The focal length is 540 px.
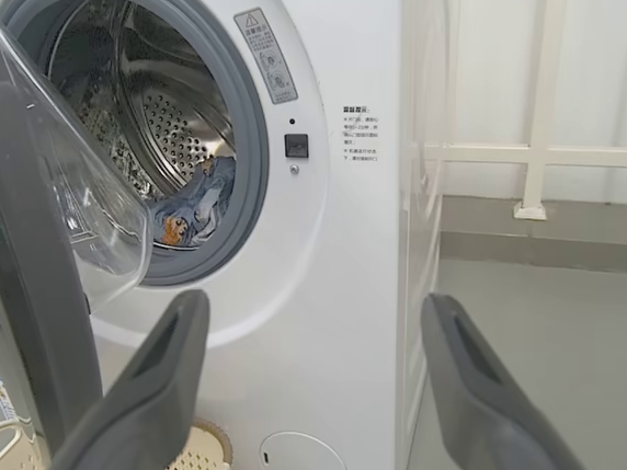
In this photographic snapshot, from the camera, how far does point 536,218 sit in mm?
1267

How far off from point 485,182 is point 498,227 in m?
0.149

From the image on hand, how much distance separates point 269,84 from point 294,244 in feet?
0.496

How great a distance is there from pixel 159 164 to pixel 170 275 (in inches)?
8.40

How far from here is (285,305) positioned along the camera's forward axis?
1.743ft

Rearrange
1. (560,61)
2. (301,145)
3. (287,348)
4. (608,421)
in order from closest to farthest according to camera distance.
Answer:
(301,145) → (287,348) → (608,421) → (560,61)

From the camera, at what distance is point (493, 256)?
123.5 cm

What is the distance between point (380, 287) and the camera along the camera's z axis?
49.0cm

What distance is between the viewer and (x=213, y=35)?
44.9cm

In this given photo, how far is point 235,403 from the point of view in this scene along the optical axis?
0.608 m

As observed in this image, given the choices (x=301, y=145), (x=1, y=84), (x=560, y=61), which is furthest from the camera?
(x=560, y=61)

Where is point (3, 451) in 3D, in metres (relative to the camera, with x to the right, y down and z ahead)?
(-0.347, 0.244, 0.599)

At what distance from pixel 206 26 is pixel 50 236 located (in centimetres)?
27.6

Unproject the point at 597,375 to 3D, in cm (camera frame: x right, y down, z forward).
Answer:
(44.7, 22.0, 86.7)

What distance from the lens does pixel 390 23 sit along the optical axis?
395 millimetres

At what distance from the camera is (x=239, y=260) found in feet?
1.797

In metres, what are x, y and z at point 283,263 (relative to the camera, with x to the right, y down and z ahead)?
(-0.030, 0.027, 0.530)

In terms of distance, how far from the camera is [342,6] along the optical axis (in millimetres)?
399

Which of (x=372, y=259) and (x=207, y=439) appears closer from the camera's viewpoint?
(x=372, y=259)

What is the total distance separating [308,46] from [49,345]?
29.0cm

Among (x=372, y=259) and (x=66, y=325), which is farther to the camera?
(x=372, y=259)

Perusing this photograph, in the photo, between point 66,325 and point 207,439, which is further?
point 207,439

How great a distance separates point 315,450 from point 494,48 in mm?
951
